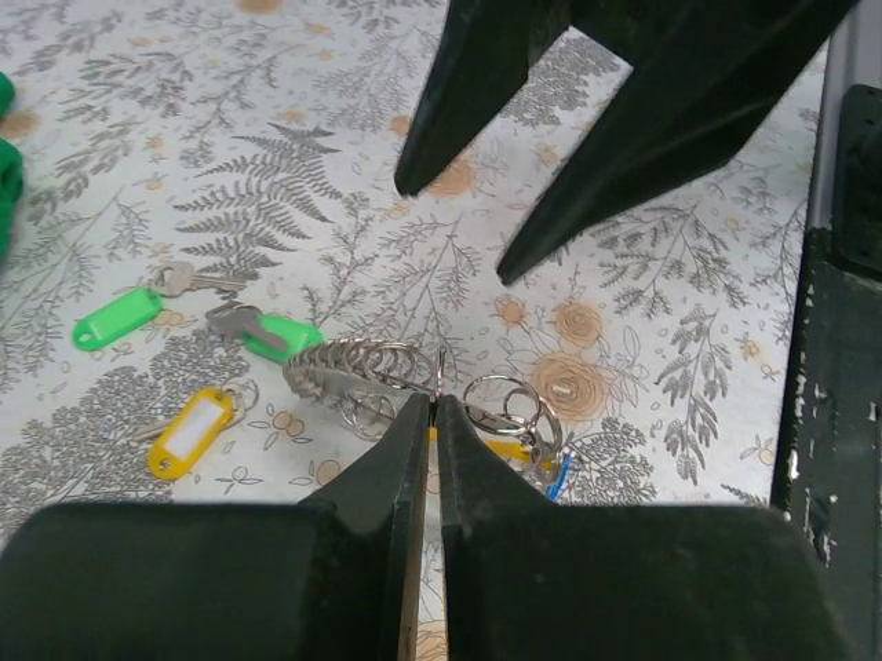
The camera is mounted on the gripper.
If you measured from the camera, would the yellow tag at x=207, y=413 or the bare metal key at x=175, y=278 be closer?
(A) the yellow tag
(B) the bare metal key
A
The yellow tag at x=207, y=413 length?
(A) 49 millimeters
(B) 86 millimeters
A
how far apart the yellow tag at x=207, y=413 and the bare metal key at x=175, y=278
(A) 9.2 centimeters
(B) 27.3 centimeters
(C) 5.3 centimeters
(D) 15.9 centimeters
A
